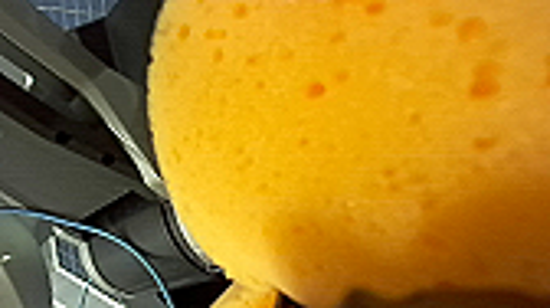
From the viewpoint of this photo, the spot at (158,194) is 211 mm away.
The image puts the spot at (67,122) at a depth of 191 mm.
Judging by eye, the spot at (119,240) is 242 mm from the camera.
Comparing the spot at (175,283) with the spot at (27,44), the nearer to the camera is the spot at (27,44).
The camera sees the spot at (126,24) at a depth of 397 mm.
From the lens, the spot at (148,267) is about 234 mm away.
